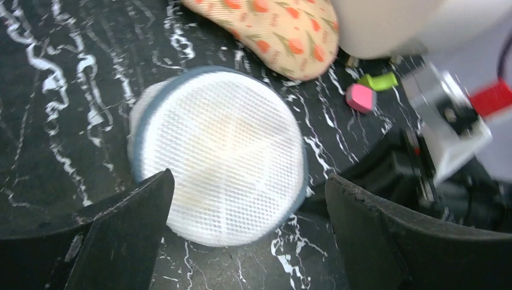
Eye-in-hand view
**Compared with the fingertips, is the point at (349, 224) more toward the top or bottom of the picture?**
bottom

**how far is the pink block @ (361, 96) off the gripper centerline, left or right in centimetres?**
19.5cm right

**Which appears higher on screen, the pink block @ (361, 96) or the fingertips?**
the pink block @ (361, 96)

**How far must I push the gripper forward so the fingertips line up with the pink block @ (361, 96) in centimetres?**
28.5cm

